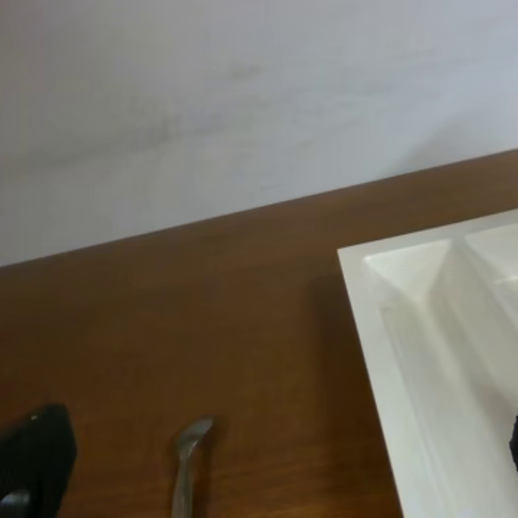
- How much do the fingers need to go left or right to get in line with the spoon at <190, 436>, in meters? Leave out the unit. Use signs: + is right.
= -0.071
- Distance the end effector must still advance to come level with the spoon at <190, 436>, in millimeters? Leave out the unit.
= 159
